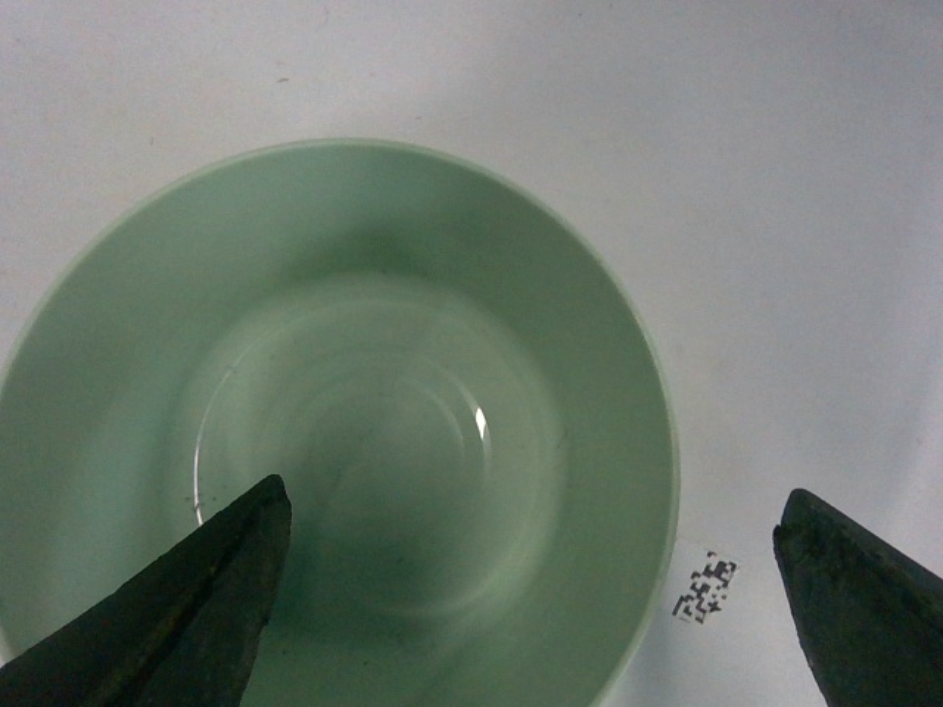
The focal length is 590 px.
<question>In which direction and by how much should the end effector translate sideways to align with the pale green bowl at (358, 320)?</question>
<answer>Left: 1.7 in.</answer>
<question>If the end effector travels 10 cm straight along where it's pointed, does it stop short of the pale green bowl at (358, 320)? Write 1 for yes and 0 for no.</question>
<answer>0</answer>
